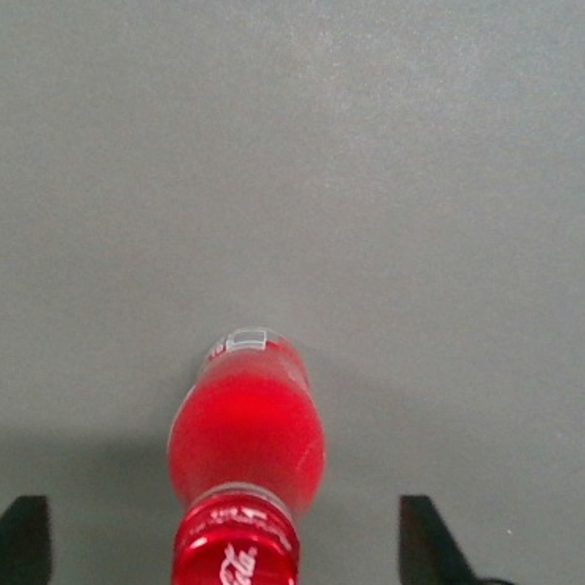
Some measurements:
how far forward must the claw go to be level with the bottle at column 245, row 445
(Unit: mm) 10
